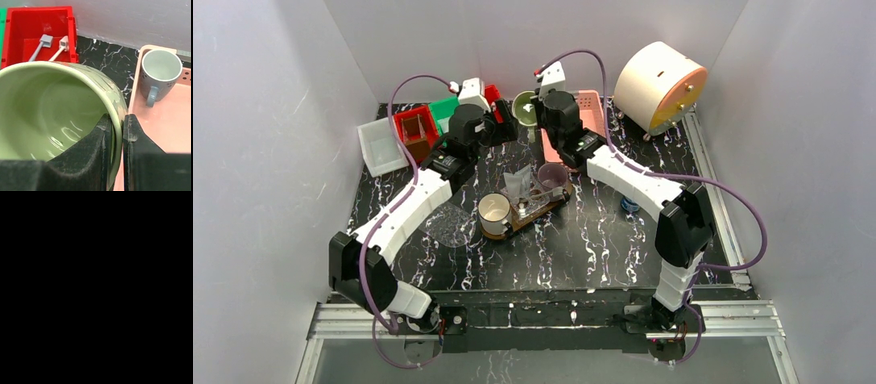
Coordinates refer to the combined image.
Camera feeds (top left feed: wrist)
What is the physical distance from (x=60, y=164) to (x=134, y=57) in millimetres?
469

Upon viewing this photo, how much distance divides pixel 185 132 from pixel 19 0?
435 millimetres

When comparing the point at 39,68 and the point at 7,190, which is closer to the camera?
the point at 7,190

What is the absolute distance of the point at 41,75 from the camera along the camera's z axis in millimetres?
168

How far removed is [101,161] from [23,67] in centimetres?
7.6

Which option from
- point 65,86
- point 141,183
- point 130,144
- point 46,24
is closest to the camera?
point 141,183

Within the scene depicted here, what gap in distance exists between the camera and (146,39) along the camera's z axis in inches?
20.44

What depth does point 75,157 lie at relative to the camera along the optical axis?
0.082 m

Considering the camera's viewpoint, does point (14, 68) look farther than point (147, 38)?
No

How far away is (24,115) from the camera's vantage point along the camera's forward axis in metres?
0.178

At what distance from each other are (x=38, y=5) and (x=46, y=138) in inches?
16.53

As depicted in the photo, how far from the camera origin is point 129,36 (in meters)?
0.528

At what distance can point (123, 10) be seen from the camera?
1.569 feet

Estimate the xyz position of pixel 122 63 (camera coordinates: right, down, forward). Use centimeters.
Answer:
(5.8, -6.8, 51.7)

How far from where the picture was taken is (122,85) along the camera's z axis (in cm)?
48.9

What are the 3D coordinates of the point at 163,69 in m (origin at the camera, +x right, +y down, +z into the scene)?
(0.116, -0.044, 0.408)

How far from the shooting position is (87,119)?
0.198 metres
